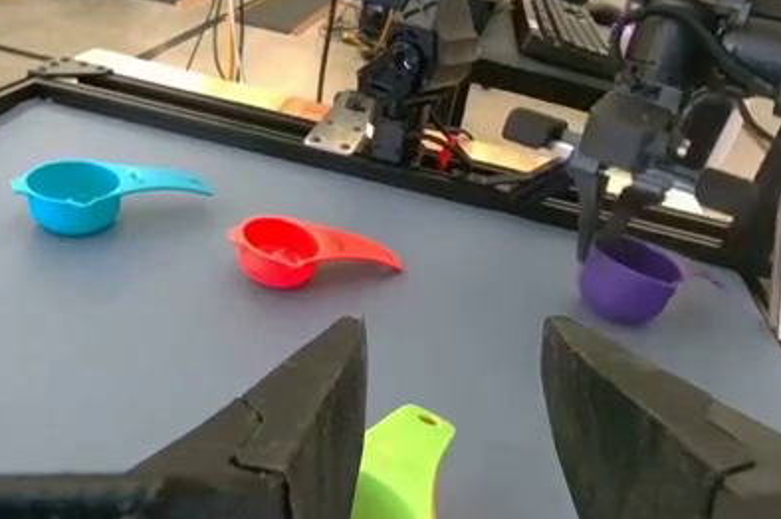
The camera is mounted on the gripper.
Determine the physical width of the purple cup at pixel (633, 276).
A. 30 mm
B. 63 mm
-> B
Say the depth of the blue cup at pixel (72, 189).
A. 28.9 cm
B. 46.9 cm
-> B
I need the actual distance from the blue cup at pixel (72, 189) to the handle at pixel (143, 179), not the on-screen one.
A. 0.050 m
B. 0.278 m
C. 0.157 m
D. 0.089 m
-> A
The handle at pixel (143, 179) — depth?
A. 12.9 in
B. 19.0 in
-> B
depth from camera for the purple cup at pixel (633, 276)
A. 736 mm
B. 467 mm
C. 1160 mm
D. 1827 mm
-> B
